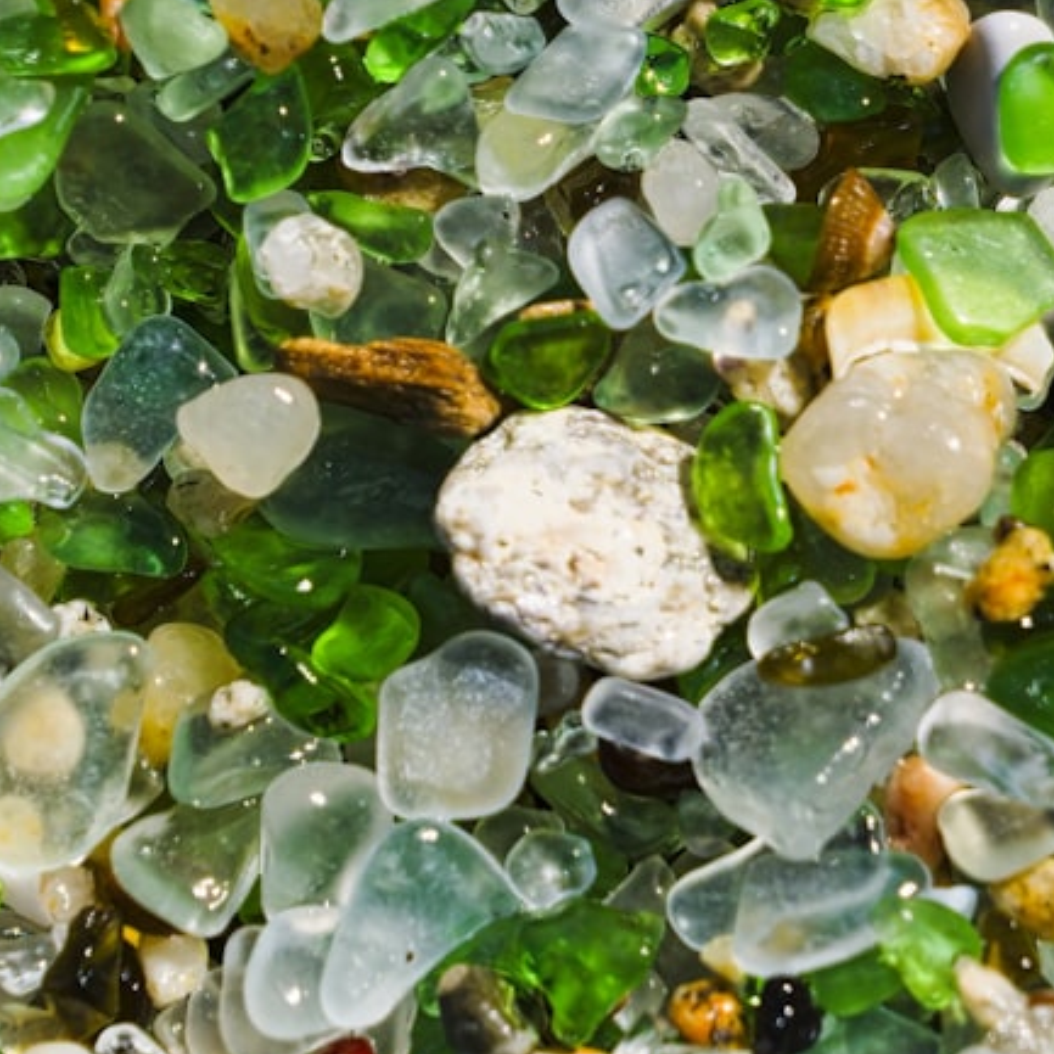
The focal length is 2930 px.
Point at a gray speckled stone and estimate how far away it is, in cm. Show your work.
Pixel: (587, 541)
Edges: (468, 451), (714, 641)
Size in the image = sqrt((714 - 468)^2 + (641 - 451)^2) = 311 px
Actual size ≈ 1.8 cm
Distance = focal length * actual size / size in the image = 2930 * 1.8 / 311 = 17.0 cm
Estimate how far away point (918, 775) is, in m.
0.17
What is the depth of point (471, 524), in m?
0.17
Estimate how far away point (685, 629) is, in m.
0.17
